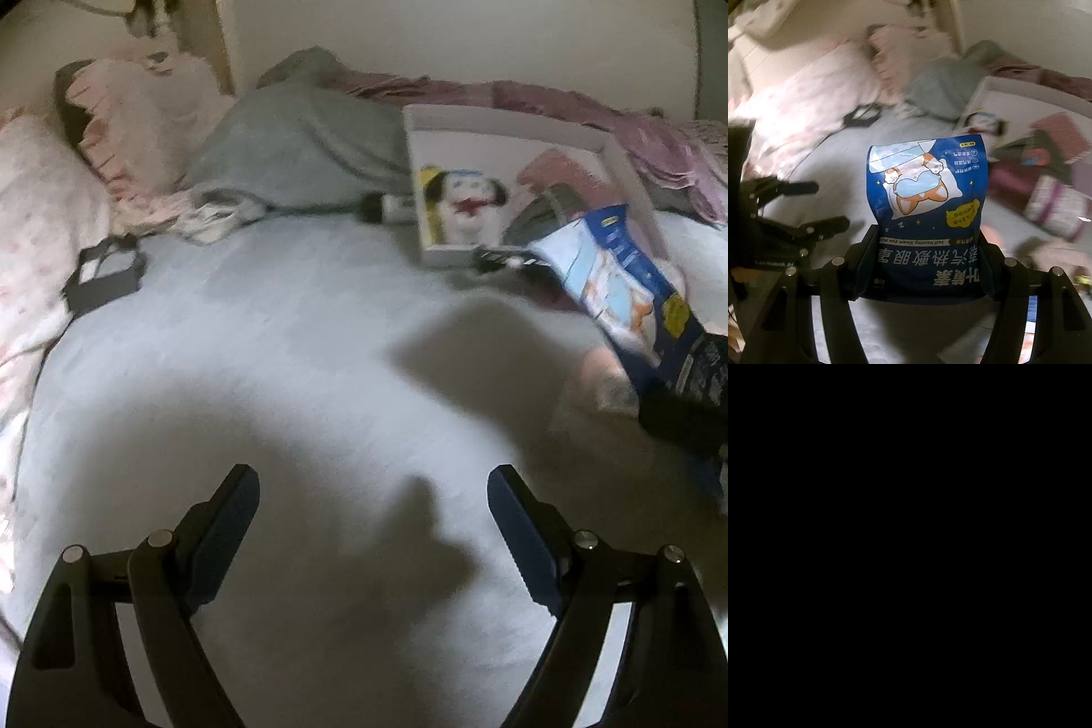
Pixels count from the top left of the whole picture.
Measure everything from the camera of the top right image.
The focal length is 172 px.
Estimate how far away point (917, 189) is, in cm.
12.2
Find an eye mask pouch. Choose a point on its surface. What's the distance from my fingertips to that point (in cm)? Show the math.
Where the fingertips would meet: pixel (924, 231), depth ≈ 12.9 cm
Eye mask pouch: pixel (928, 213), depth ≈ 11.6 cm
Ahead = object depth - fingertip depth = 11.6 - 12.9 = -1.3 cm
Right of the fingertips ≈ 0.2 cm
Down from the fingertips ≈ -1.7 cm
Distance = sqrt(ahead^2 + right^2 + down^2) = sqrt((-1.3)^2 + 0.2^2 + (-1.7)^2) = 2.1 cm
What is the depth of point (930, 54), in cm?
76.4
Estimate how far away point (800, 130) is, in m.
0.396
